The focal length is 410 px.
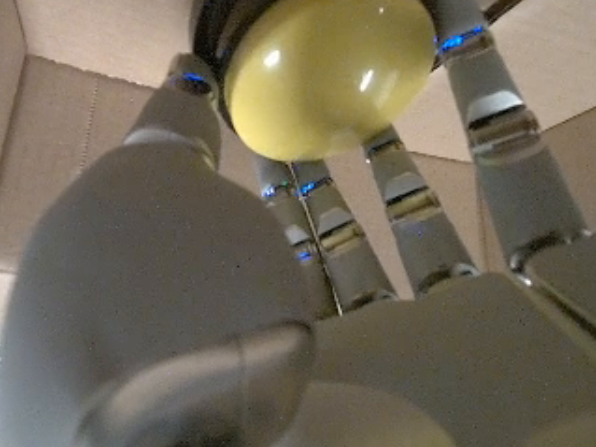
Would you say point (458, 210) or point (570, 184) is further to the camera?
point (458, 210)

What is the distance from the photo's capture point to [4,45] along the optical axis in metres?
0.151

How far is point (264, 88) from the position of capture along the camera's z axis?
4.69 inches

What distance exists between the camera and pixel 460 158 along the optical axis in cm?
27.7

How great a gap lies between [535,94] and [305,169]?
140 millimetres

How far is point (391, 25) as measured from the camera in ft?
0.374

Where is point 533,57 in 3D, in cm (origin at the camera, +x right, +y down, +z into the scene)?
(10.4, -6.9, 19.2)

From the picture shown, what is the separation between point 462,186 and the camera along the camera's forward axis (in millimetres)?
280

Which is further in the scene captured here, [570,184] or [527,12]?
[570,184]

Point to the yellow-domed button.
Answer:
(327, 70)

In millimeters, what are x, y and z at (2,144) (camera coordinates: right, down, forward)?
(-127, -31, 166)

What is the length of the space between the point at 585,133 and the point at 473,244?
0.081 m

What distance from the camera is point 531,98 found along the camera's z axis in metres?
0.219

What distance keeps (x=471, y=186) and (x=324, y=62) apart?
0.200 metres

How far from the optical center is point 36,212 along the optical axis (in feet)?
0.568

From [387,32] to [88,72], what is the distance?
5.94 inches

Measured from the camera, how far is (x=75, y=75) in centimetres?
19.0
